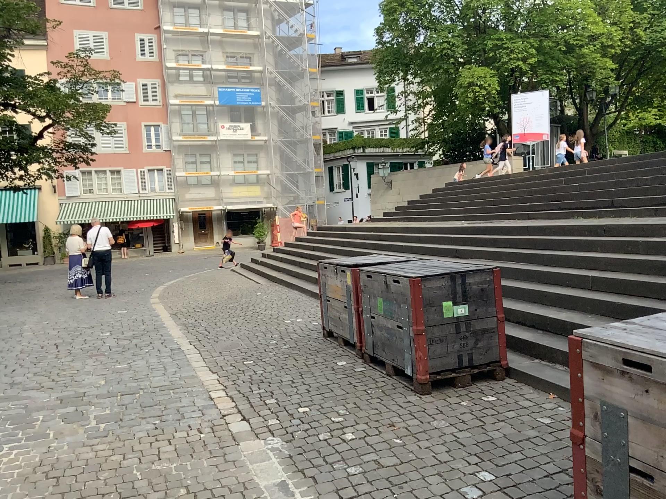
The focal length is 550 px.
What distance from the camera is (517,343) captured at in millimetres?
4965

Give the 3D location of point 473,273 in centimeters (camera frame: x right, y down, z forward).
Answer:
(118, 19, 450)

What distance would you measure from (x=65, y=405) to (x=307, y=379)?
79.5 inches

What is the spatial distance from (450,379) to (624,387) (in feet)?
8.54

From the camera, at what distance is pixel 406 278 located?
4.47m

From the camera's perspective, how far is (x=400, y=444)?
3.46 metres

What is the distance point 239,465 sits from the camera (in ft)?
11.0

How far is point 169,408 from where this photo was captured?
4.43 m

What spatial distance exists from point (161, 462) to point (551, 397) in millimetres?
2733

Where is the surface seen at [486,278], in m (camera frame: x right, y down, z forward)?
(1.30, 0.23, 4.52)

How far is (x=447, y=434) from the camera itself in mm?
3562

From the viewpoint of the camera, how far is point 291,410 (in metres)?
4.20

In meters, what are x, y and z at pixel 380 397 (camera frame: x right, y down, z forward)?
(0.41, 1.16, 4.36)

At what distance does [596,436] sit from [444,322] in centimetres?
223

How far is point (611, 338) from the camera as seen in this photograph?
210 cm

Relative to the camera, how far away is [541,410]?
3.81 metres
